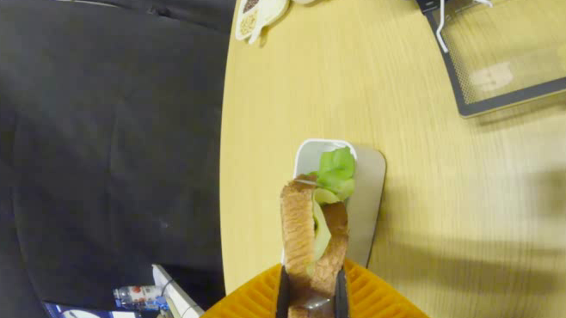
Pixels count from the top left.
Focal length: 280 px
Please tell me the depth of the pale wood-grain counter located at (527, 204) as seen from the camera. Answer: 0.130 m.
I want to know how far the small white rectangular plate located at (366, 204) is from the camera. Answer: 0.209 m.
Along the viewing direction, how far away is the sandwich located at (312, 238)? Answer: 0.127 m.
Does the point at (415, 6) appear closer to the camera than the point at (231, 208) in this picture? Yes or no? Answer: Yes.
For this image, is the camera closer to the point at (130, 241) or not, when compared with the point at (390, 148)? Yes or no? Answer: No.
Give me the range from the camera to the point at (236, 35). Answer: 0.487 m.
